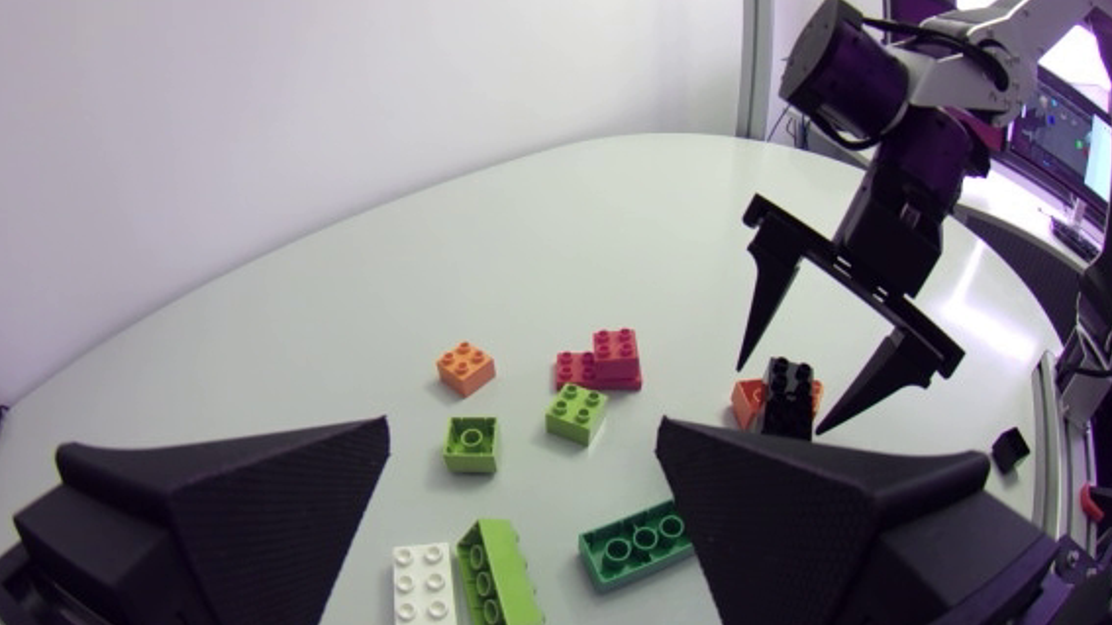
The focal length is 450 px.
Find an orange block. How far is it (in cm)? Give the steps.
Position in the image: (465, 365)
Endpoints: (446, 383), (485, 352)
Size in the image = sqrt((485 - 446)^2 + (383 - 352)^2) = 50 px
True size ≈ 3.7 cm
Distance from the camera = focal length * true size / size in the image = 450 * 3.7 / 50 = 33.3 cm
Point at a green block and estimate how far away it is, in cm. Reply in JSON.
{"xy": [508, 618], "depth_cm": 16.4}
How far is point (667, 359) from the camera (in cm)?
34.0
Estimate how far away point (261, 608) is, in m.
0.051
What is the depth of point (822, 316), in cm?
36.2
